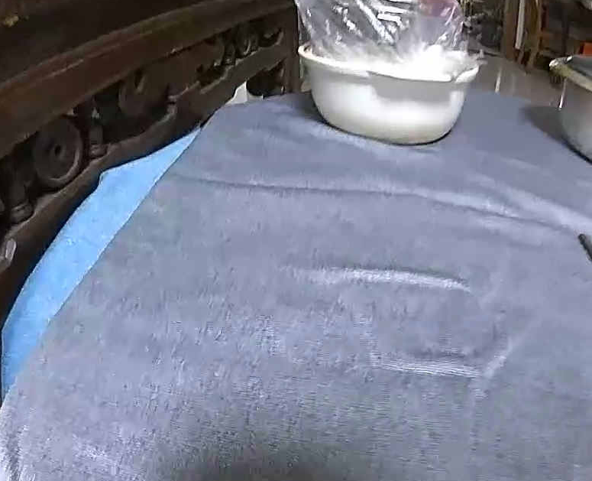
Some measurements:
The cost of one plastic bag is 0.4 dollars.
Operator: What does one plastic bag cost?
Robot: 0.4 dollars
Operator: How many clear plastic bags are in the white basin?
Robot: There is one clear plastic bag in it.
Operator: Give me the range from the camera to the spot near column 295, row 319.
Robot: Its depth is about 253 millimetres.
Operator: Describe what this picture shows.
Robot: A white basin holding clear plastic sits on a grey cloth-covered surface beside dark carved wood, with some blue material showing at the left and part of another container at the right edge.
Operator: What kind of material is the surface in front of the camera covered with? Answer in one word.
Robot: Fabric
